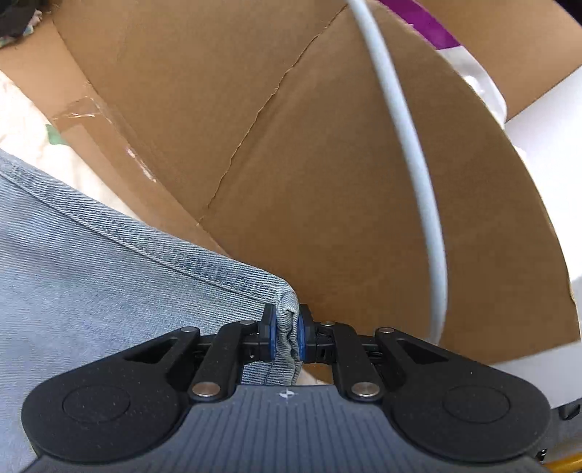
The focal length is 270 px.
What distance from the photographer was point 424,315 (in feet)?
0.49

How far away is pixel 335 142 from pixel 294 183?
38mm

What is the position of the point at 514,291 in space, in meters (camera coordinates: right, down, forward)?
(0.122, 0.024, 0.108)

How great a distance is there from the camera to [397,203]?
0.412ft

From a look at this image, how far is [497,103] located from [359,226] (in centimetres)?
14.3

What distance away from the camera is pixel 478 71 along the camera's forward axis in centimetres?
12.4

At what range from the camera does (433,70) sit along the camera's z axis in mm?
83

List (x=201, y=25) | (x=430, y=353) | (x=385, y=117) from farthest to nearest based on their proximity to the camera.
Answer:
(x=201, y=25) → (x=385, y=117) → (x=430, y=353)

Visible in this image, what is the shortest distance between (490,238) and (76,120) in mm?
360

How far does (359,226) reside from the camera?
0.15 meters

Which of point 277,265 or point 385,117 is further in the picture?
point 277,265

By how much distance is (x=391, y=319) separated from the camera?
0.17 m

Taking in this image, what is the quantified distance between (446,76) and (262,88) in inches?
3.94

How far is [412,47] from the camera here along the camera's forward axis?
0.269ft

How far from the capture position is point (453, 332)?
141 mm

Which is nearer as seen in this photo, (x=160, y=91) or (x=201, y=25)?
(x=201, y=25)

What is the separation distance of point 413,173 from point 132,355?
118 millimetres

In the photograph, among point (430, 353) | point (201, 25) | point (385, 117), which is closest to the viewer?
point (430, 353)

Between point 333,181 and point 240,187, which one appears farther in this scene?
point 240,187

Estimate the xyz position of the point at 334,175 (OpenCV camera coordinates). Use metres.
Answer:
(0.023, -0.038, 0.140)

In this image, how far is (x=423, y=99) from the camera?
0.09m

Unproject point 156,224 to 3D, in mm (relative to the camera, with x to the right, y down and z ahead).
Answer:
(-111, -19, 206)

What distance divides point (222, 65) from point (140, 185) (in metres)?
0.13
